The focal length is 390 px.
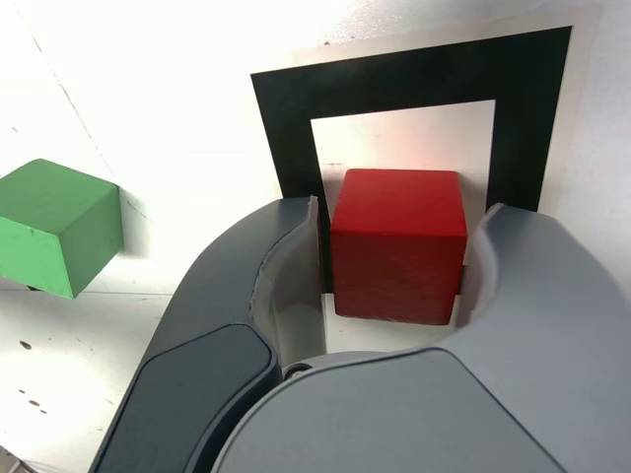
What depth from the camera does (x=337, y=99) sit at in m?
0.132

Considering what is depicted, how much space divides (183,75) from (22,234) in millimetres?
89

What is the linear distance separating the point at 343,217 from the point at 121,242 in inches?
5.20

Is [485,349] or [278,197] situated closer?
[485,349]

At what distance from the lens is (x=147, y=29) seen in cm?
13.0

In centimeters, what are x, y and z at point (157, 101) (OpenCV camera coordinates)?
(-5.9, -5.2, 14.6)

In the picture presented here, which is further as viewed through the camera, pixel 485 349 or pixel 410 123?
pixel 410 123

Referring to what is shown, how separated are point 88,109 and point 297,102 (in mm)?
88

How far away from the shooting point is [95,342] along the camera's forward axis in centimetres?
27.3

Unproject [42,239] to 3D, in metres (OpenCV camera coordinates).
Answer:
(-0.105, 0.001, 0.149)

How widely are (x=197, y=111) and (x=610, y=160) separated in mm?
145

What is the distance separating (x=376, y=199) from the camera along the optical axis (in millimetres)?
128

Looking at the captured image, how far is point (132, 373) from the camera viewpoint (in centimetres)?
29.2

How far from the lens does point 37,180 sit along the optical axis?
164mm

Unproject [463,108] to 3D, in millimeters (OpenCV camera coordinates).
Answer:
(50, -42, 125)

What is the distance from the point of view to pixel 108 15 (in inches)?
5.12

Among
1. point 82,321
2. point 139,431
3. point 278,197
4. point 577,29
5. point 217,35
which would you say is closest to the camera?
point 139,431

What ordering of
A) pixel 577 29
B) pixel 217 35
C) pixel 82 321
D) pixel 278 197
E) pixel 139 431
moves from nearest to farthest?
pixel 139 431
pixel 577 29
pixel 217 35
pixel 278 197
pixel 82 321

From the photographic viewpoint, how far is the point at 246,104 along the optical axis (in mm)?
140

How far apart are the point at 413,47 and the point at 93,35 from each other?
0.111 metres

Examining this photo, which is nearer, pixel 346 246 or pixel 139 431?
pixel 139 431

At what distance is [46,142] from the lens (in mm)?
169

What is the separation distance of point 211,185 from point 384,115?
7.8 centimetres
